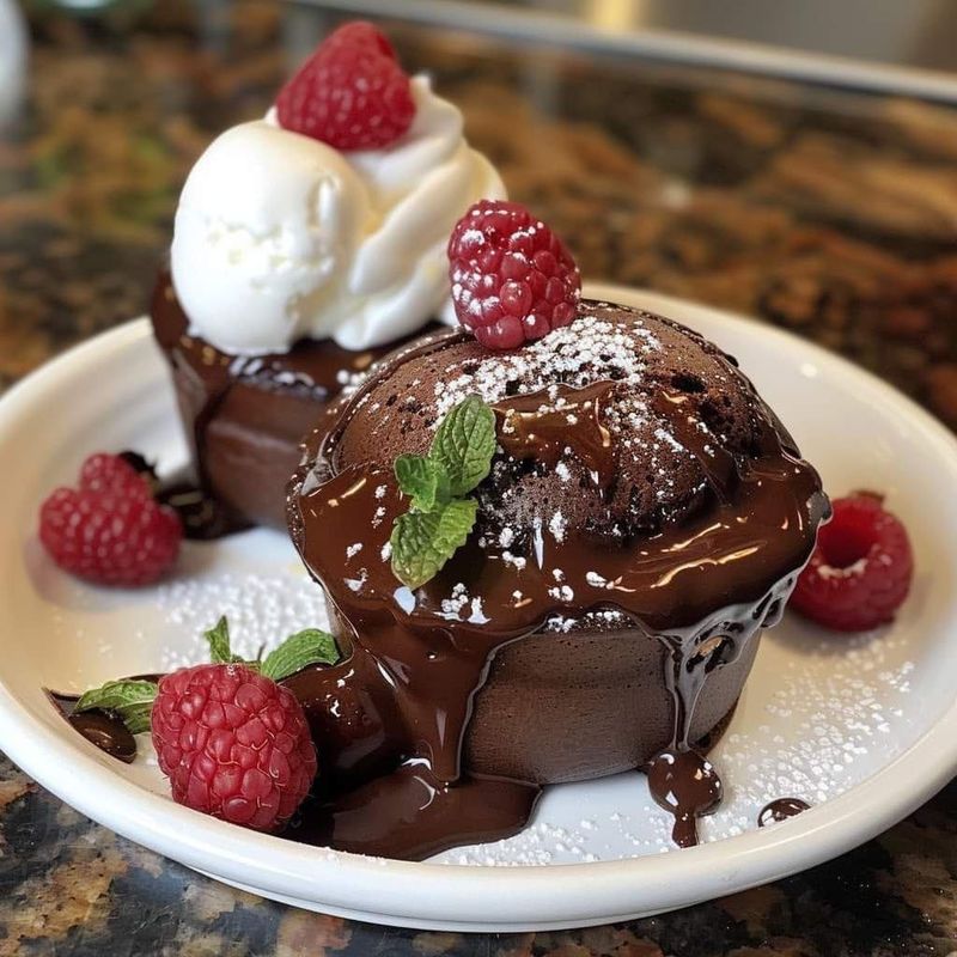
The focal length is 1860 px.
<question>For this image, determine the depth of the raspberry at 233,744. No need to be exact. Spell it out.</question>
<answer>twenty-six centimetres</answer>
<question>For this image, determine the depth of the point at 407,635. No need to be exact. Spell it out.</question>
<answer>twenty-six centimetres</answer>
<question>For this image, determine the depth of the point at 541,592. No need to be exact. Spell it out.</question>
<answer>twenty-six centimetres</answer>
